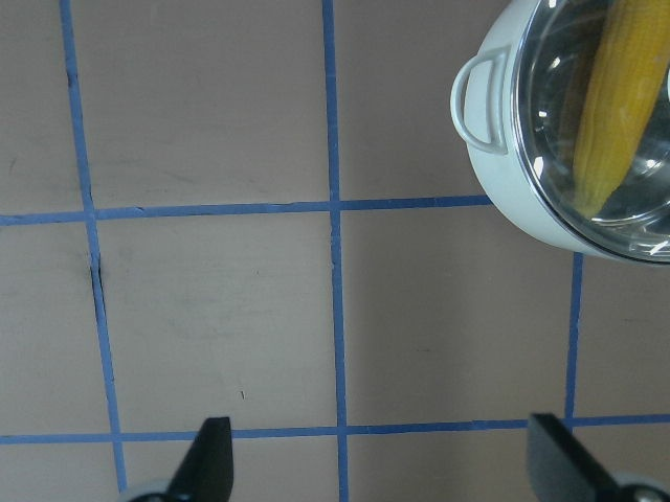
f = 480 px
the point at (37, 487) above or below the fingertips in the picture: below
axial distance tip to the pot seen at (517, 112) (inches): 7.1
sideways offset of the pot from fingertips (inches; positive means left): -4.3
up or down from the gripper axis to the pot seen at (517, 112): up
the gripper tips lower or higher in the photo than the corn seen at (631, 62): lower
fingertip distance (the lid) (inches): 13.7
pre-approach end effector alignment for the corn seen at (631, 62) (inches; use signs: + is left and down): (-8.2, -7.0)
